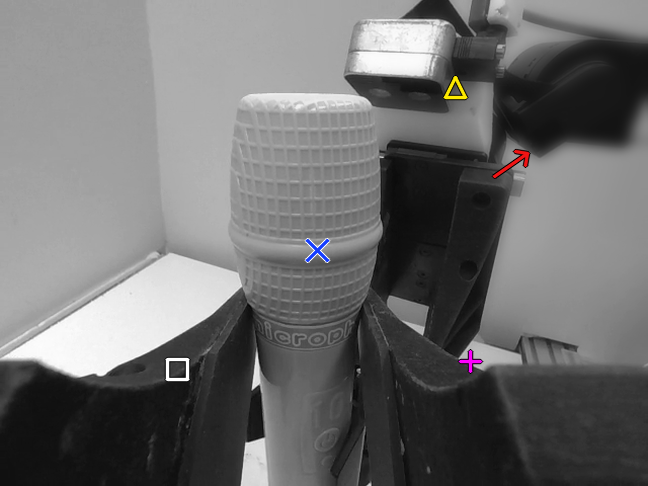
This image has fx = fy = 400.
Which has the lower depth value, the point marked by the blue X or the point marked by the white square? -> point marked by the white square
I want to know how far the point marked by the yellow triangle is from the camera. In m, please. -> 0.168
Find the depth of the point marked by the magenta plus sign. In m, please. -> 0.636
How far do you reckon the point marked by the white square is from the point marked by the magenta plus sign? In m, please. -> 0.638
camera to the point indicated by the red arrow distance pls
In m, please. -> 0.584
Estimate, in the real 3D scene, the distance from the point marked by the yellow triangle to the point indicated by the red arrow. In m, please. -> 0.487
